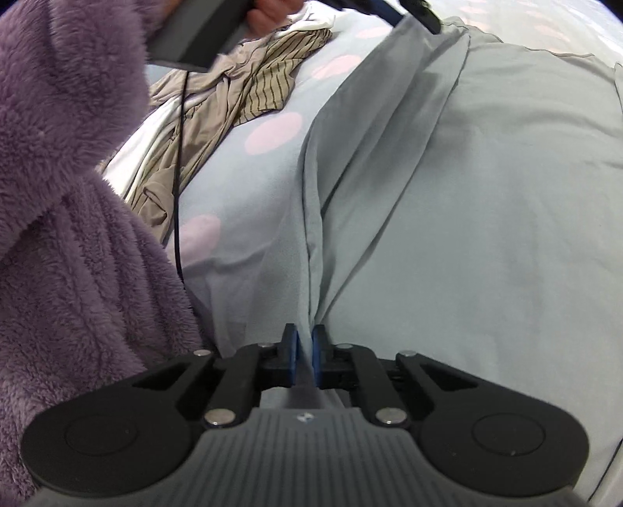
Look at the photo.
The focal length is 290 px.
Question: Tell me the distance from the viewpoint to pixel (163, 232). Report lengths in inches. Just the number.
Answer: 11.4

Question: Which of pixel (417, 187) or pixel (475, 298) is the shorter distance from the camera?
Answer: pixel (475, 298)

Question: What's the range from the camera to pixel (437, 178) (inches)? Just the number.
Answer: 7.2

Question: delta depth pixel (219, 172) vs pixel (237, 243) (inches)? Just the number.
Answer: 3.0

